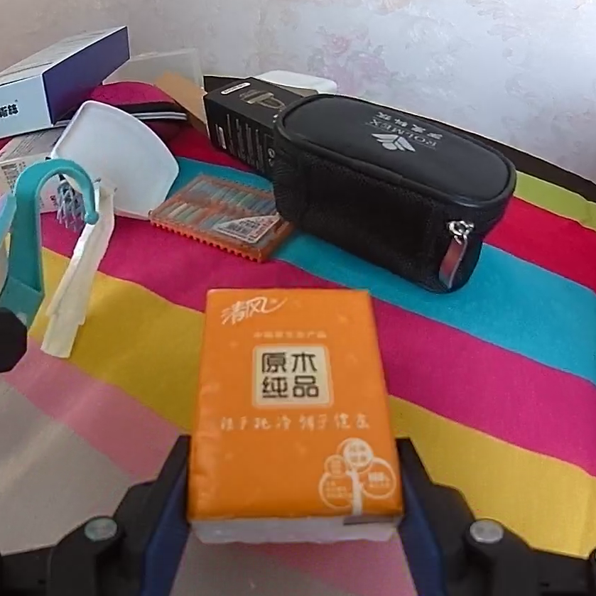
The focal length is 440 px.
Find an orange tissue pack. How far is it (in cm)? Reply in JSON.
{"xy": [294, 458], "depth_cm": 9.6}
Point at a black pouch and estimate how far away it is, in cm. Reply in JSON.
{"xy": [401, 189], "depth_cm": 14.7}
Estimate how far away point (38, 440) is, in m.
0.133
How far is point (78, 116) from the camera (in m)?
0.170
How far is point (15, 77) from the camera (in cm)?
14.6
